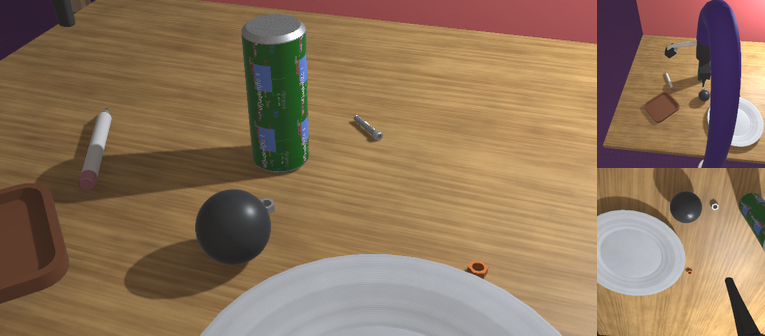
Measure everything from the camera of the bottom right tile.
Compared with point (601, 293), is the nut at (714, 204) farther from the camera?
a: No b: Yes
a

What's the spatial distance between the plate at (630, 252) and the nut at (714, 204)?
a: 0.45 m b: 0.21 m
b

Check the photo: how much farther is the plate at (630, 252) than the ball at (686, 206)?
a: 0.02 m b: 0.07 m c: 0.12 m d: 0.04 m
c

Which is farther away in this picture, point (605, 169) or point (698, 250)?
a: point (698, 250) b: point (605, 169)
a

